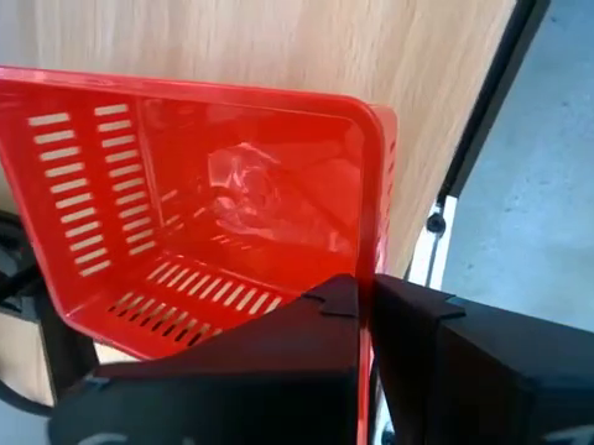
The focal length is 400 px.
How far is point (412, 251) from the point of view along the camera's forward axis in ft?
0.677

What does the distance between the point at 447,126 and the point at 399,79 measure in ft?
0.100

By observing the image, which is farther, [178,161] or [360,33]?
[178,161]

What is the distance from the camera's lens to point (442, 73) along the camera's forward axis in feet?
0.551

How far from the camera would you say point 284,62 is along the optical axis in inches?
7.04

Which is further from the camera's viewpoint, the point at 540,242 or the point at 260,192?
the point at 540,242

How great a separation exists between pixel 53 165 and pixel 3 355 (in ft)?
0.957

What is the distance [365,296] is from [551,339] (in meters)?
0.049

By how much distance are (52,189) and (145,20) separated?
0.277 feet

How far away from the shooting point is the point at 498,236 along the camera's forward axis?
1018 mm

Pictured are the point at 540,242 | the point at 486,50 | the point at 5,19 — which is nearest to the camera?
the point at 486,50

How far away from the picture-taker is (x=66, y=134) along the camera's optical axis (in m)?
0.167

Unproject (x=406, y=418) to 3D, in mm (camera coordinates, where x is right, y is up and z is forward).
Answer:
(19, -34, 69)

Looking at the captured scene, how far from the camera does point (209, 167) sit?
0.651 ft

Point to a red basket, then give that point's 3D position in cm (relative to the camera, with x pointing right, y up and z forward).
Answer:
(191,199), at (-5.4, 1.2, 20.9)

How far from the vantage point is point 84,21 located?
0.188 metres

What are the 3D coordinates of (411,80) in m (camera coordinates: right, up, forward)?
(0.050, 0.062, 0.172)

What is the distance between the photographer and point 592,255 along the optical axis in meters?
0.988
